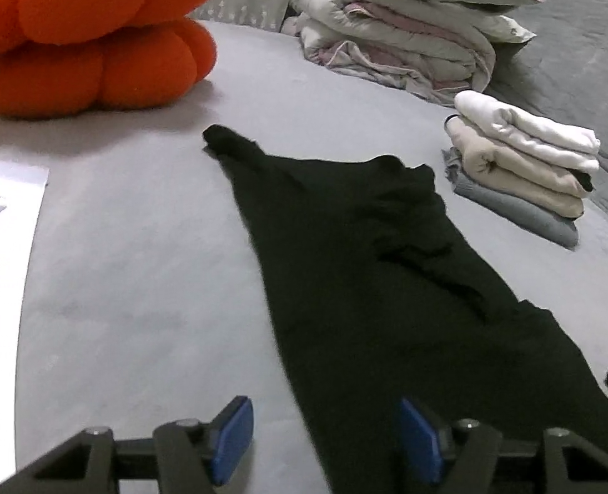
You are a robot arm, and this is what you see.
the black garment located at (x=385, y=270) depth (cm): 28.6
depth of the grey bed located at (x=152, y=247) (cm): 24.1
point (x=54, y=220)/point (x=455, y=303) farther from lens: point (x=455, y=303)
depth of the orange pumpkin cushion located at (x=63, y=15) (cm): 26.0
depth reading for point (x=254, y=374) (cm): 18.9
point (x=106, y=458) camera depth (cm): 7.5
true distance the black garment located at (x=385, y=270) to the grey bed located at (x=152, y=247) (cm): 15.6
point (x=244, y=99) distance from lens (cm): 53.7
